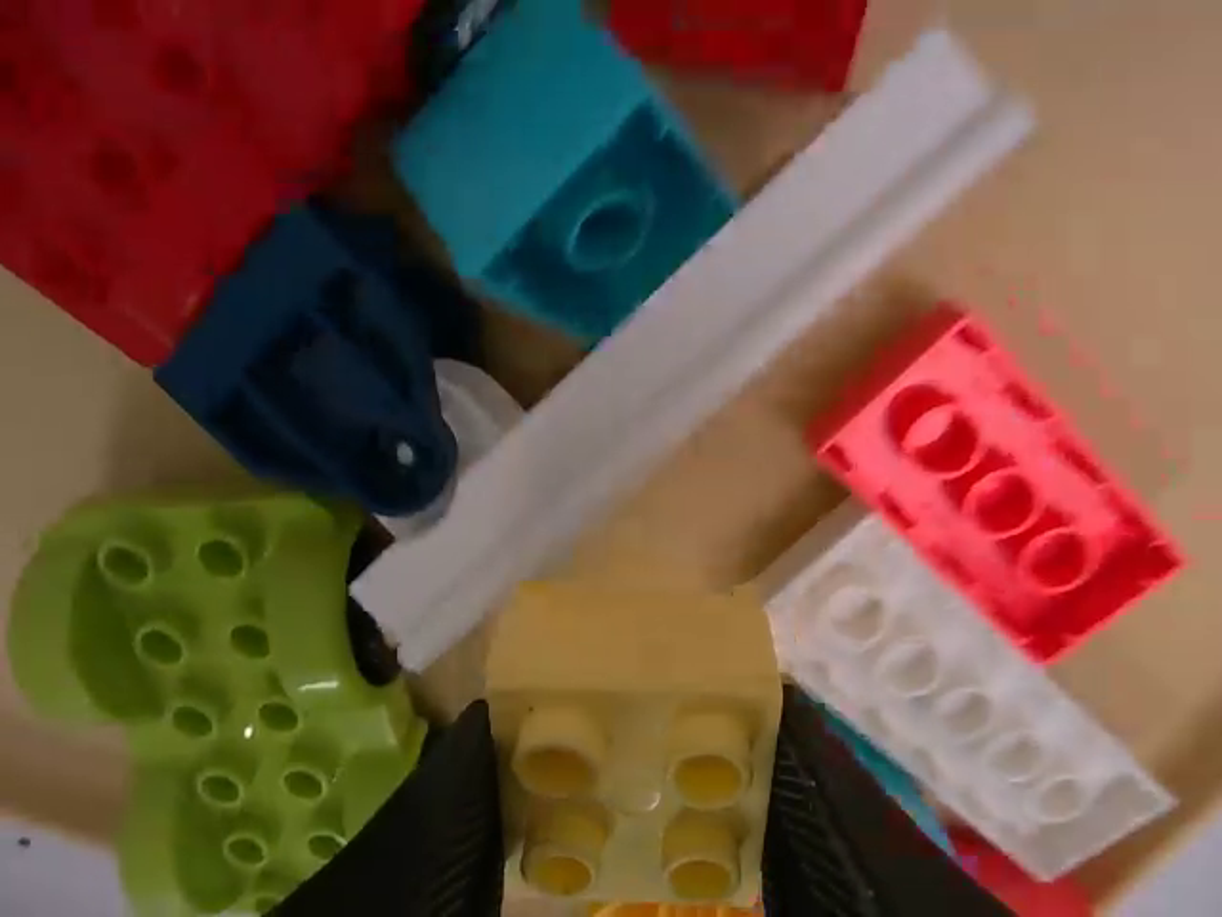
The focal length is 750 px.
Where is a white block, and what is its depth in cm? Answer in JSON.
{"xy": [955, 690], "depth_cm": 13.7}
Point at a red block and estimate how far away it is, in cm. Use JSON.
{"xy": [993, 488], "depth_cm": 12.5}
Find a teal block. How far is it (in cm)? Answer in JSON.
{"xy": [575, 191], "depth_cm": 9.4}
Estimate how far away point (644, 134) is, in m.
0.09
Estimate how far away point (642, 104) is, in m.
0.09
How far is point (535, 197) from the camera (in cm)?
9.0
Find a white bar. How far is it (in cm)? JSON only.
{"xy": [707, 344], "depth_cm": 9.3}
